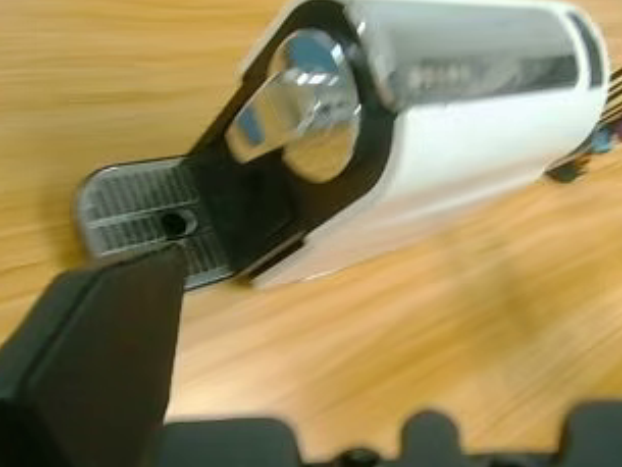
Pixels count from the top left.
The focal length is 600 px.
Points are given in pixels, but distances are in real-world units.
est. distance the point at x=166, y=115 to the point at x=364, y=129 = 21.7 cm
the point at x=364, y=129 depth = 27.2 cm
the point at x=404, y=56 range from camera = 26.0 cm
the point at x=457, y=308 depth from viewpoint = 53.5 cm
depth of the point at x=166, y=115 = 44.9 cm
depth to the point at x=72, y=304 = 9.1 cm
